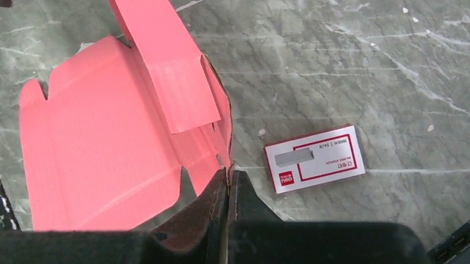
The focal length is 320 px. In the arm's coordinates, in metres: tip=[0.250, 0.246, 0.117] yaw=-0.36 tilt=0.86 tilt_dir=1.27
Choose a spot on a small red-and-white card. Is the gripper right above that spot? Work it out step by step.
Small red-and-white card: pixel (313, 159)
Spot straight below the gripper: (247, 159)
Error right in the image ≈ 0.051 m
Error up in the image ≈ 0.002 m
Image right, in the arm's axes = (cos(yaw), sin(yaw)) = (cos(-0.36), sin(-0.36)) = (0.936, -0.352)
Image up, in the arm's axes = (-sin(yaw), cos(yaw)) = (0.352, 0.936)
Move = error right * image right + error up * image up = 0.051 * (0.936, -0.352) + 0.002 * (0.352, 0.936) = (0.048, -0.016) m
New position = tip + move = (0.250, 0.246) + (0.048, -0.016) = (0.298, 0.230) m
Distance to move = sqrt(0.048^2 + (-0.016)^2) = 0.051 m
Lined up (within 0.02 m)? 0.051 >= 0.02, so no
